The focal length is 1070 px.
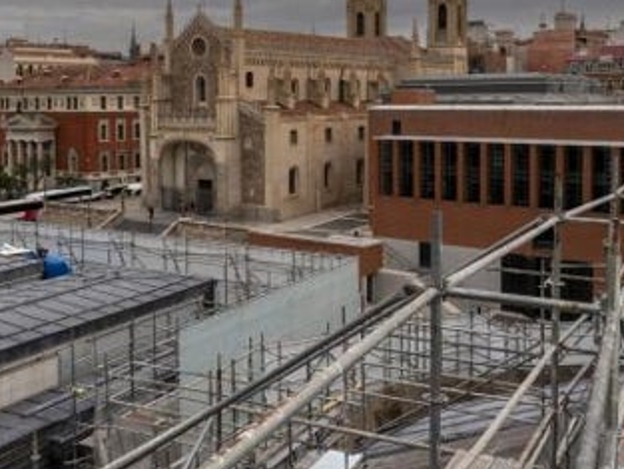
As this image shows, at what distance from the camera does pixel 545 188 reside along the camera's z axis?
3286 centimetres

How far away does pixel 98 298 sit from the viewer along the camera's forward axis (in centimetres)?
1964

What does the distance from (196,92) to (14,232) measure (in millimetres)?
28323

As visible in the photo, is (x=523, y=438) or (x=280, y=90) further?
(x=280, y=90)

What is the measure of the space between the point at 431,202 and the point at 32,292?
18870mm

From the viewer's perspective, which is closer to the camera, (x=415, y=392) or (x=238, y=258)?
(x=415, y=392)

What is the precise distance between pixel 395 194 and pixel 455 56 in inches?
1607

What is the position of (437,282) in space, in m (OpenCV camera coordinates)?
(0.51, 0.20, 4.43)

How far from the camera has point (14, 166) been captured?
69.9m

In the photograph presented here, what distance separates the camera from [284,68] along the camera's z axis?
6170 cm

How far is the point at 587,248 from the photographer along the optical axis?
102 feet

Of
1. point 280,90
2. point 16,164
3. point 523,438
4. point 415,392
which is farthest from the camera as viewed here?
point 16,164

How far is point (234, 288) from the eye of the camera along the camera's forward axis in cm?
2359

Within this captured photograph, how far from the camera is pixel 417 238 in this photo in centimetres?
3611

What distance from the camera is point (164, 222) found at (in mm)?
55002

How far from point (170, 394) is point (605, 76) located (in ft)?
213

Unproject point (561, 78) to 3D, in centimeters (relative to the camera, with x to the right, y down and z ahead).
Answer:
(1024, -636, 4612)

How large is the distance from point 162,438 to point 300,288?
659 inches

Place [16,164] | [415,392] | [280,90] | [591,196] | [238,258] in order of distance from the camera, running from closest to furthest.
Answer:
1. [415,392]
2. [238,258]
3. [591,196]
4. [280,90]
5. [16,164]

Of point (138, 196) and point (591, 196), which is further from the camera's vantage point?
point (138, 196)

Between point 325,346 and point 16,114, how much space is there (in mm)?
73675

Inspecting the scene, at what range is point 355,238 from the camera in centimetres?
3727

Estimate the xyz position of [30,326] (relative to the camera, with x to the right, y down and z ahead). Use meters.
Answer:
(-4.59, 1.49, 17.17)
